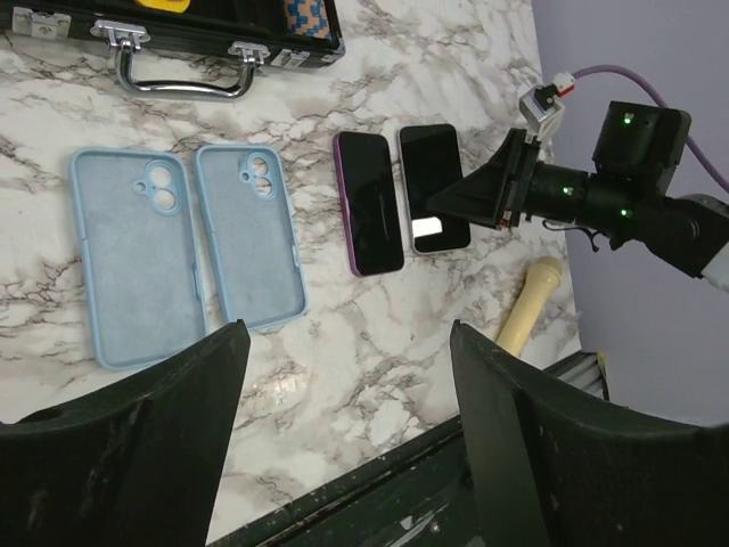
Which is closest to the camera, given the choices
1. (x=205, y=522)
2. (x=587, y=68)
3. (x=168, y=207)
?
(x=205, y=522)

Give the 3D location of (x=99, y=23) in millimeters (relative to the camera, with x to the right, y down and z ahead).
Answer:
(-169, -162, 279)

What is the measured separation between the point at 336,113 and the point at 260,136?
0.096 metres

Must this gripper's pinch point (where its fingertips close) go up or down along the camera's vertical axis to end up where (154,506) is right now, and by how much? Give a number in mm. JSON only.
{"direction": "down", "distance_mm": 26}

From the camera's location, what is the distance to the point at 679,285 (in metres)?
0.692

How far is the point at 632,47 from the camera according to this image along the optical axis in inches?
27.29

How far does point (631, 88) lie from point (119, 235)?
76.2cm

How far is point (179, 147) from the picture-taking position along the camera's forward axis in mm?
342

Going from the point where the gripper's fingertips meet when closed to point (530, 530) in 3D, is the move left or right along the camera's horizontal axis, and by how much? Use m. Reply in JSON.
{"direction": "right", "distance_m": 0.036}

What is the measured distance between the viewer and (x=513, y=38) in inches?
27.70

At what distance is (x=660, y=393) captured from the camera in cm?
73.8

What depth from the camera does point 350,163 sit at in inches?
17.41

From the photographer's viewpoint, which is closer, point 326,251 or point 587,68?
point 326,251

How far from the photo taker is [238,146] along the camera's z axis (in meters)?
0.363

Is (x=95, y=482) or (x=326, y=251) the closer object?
(x=95, y=482)

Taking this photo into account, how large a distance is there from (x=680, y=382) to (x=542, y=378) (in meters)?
0.789

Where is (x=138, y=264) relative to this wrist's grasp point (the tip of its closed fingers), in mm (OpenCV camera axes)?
(-157, -29, 167)

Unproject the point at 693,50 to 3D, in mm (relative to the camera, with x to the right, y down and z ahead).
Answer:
(472, -331, 640)

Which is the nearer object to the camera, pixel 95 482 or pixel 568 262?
pixel 95 482

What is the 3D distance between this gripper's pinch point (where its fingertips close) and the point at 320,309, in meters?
0.270

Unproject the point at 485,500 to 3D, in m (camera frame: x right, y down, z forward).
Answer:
(0.029, 0.055, 0.109)

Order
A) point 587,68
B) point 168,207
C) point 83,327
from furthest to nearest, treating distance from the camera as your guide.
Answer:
1. point 587,68
2. point 168,207
3. point 83,327

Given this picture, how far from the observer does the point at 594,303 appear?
31.28 inches

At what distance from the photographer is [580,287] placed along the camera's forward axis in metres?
0.806

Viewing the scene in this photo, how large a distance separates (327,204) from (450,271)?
193 mm

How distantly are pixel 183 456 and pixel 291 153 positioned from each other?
34.8cm

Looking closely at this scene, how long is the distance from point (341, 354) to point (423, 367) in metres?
0.117
